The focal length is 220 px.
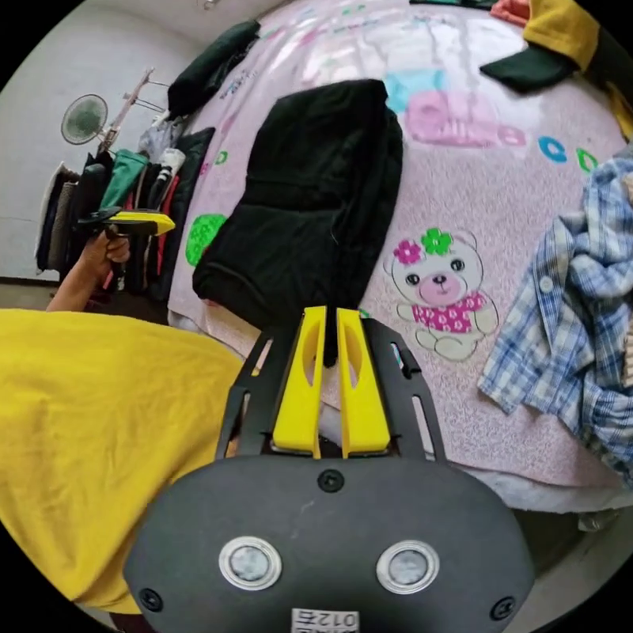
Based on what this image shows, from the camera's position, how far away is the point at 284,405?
7.0 centimetres

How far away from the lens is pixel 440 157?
216 mm

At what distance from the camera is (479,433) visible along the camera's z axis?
0.18 metres

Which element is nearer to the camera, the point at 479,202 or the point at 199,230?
the point at 479,202

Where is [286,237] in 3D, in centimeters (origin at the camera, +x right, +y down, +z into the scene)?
(-4.1, -10.4, 28.1)

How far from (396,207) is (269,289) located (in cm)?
20.0

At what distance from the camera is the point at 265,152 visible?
27.8 cm

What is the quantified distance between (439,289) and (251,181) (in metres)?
0.32

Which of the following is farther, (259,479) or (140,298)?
(140,298)

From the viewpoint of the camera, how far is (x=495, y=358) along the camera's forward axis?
0.18 meters

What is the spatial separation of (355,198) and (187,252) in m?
0.46

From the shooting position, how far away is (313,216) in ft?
0.85

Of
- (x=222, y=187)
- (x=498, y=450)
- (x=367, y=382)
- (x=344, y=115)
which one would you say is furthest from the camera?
(x=222, y=187)

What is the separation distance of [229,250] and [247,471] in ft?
1.13

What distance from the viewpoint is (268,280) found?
29.6 cm

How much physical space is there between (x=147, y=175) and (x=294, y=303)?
0.65m

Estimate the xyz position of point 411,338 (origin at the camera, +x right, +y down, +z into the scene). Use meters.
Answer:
(0.110, 0.025, 0.239)

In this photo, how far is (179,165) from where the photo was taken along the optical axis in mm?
530

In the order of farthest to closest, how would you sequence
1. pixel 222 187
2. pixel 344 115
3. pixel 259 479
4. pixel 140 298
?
pixel 140 298 > pixel 222 187 > pixel 344 115 > pixel 259 479

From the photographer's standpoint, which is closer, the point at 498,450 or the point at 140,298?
the point at 498,450

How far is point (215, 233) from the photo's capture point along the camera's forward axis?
452 millimetres

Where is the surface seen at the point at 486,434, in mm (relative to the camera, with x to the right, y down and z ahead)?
(187, 133, 181)

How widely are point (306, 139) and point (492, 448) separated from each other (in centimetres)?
45.2
